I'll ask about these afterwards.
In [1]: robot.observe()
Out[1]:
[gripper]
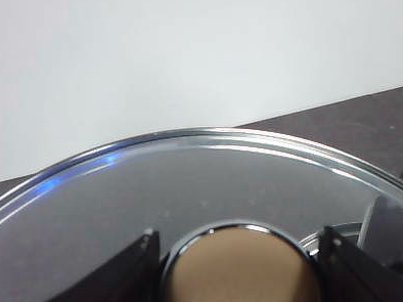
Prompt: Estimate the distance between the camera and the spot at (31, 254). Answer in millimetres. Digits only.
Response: 205

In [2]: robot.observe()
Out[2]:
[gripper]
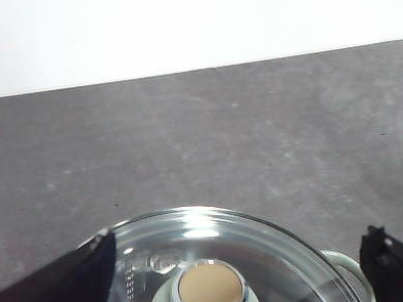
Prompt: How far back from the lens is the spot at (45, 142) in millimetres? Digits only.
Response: 664

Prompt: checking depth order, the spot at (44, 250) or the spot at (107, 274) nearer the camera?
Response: spot at (107, 274)

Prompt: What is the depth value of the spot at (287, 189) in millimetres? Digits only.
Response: 617

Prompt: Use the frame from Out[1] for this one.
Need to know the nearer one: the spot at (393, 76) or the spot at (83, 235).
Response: spot at (83, 235)

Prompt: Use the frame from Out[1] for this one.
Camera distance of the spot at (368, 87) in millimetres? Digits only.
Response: 970

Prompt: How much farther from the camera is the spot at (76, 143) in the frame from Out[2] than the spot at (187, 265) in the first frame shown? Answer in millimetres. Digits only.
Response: 551

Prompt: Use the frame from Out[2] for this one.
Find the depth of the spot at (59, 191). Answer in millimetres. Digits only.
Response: 591

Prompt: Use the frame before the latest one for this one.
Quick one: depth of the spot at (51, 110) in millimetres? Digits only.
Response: 872

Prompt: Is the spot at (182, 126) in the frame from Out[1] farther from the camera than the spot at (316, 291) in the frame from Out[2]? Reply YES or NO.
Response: YES.

